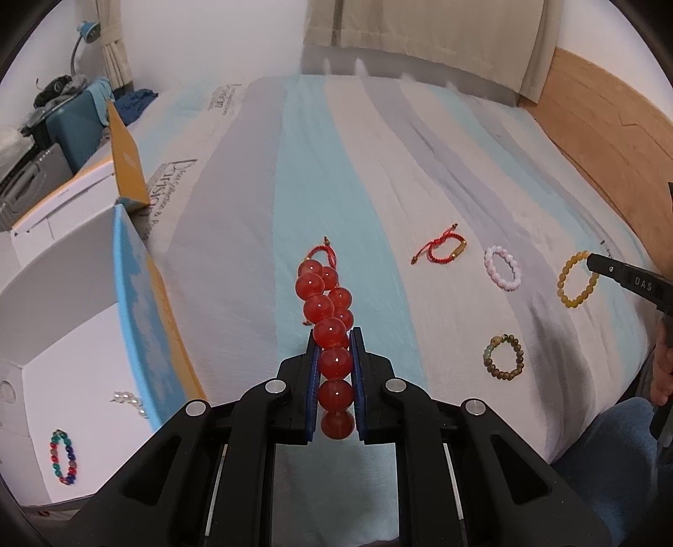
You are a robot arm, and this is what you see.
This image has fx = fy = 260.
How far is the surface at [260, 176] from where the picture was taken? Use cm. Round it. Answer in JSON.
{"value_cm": 41}
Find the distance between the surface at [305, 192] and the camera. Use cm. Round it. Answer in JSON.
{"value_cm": 39}
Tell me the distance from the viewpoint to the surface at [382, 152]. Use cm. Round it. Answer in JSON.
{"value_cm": 50}
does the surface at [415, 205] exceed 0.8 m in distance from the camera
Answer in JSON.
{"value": false}
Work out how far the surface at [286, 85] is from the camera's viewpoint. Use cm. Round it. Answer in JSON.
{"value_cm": 77}
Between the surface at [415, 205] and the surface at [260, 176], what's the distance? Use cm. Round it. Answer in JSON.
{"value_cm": 27}
